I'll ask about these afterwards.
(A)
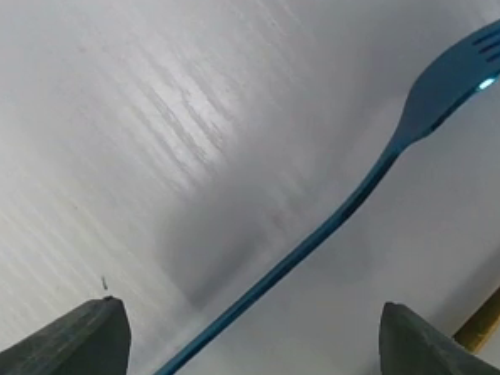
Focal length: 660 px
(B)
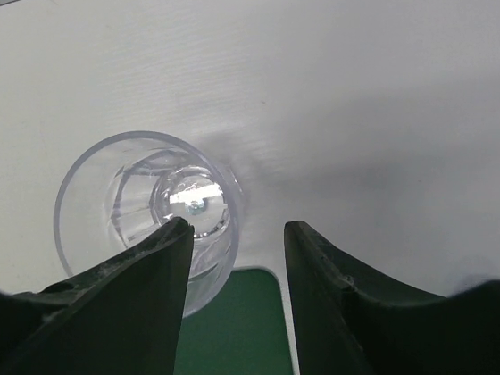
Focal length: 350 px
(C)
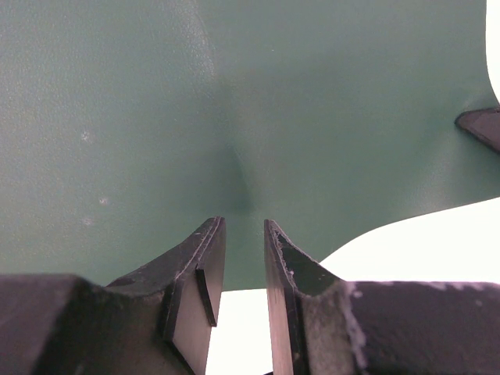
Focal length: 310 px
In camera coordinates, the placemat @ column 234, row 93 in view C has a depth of 21 cm.
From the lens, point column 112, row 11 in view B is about 24 cm away.
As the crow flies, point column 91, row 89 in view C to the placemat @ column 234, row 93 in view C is 9 cm.
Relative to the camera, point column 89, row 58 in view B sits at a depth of 24 cm.
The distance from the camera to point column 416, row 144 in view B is 22 cm.
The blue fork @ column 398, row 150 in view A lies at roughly 14 cm from the camera.
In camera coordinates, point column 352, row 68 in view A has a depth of 15 cm.
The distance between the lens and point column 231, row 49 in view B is 23 cm.
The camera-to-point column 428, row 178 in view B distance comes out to 22 cm.
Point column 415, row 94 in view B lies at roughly 22 cm from the camera.
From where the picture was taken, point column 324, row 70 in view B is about 22 cm away.
